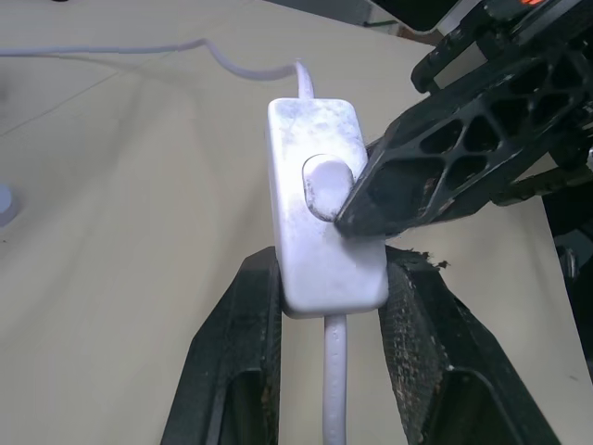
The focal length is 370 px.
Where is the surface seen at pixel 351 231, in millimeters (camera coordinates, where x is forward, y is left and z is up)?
(82, -12, -2)

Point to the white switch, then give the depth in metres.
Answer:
(319, 204), 0.087 metres

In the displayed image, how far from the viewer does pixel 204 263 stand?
213 mm

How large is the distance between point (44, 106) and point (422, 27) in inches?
12.06

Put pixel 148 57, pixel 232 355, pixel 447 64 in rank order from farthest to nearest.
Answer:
pixel 148 57 → pixel 447 64 → pixel 232 355

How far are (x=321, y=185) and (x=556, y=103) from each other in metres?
0.060

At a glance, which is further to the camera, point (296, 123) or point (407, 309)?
point (296, 123)

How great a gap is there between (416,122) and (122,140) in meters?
0.264

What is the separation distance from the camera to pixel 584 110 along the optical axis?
9.0 centimetres

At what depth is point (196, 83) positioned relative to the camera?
1.179 feet

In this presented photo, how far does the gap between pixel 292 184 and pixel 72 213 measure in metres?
0.193

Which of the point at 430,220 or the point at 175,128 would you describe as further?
the point at 175,128

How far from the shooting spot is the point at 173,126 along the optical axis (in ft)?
1.000

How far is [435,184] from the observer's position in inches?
3.03

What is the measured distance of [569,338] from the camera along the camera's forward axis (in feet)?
0.715

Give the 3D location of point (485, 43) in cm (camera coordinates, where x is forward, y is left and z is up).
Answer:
(10.1, -5.3, 5.0)

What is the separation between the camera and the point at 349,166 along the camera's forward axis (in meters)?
0.093

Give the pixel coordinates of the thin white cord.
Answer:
[333, 370]

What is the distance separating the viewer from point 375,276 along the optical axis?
0.274 feet
